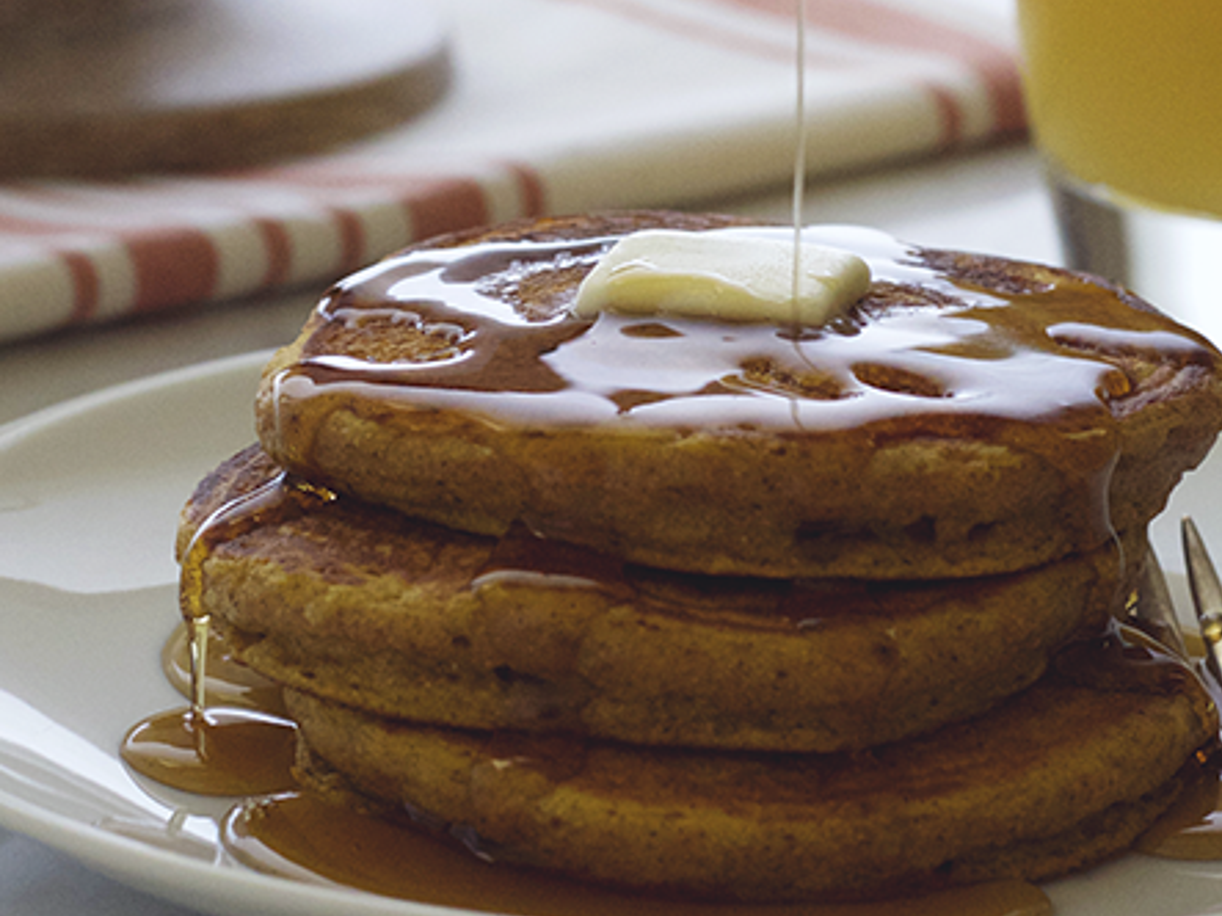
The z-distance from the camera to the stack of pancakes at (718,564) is 45 centimeters.
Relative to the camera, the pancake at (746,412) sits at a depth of 45 centimeters.
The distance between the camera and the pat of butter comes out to 48 centimeters.
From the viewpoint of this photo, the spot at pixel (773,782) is 44 centimeters away.
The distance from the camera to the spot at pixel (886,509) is 44 centimeters.
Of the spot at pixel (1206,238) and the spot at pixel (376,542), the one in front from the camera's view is the spot at pixel (376,542).
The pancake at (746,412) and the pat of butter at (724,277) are 3 centimeters apart.
